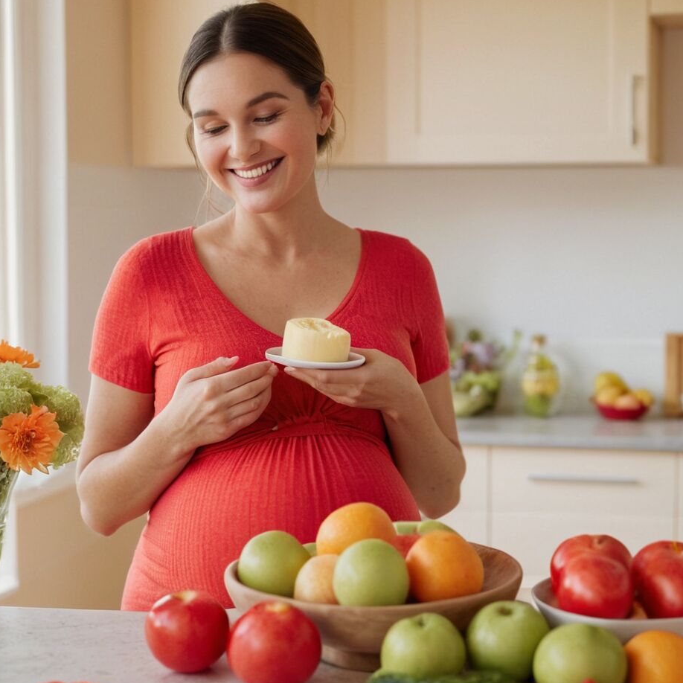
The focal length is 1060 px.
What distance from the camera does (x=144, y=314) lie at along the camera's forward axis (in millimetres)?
1491

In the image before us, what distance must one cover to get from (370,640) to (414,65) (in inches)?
95.6

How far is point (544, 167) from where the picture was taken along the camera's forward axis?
3.41 meters

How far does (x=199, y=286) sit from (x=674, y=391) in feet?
7.22

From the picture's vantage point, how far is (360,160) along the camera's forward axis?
3171 mm

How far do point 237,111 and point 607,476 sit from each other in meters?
1.84

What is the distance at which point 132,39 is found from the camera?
9.95 feet

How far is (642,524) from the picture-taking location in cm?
289

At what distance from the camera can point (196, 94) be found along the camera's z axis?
4.77 feet

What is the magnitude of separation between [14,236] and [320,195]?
1227 millimetres

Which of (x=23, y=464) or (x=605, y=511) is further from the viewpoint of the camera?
(x=605, y=511)

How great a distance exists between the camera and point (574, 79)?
120 inches

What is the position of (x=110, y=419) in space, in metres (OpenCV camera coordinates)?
(-0.32, 0.11, 1.49)

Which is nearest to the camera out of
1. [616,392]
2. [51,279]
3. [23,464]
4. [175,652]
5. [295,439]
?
[175,652]

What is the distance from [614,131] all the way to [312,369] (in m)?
2.04

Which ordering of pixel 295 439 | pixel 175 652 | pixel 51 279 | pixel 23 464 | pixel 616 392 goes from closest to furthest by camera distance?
pixel 175 652, pixel 23 464, pixel 295 439, pixel 51 279, pixel 616 392

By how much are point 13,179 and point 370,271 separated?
4.48 ft

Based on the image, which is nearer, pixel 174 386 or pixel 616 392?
pixel 174 386

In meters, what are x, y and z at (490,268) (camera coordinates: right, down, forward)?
(0.49, -0.24, 3.46)

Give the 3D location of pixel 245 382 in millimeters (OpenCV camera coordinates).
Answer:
(-120, 52, 1333)

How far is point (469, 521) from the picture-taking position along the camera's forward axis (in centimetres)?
299

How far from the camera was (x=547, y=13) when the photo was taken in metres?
3.04

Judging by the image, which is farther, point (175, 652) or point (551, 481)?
point (551, 481)
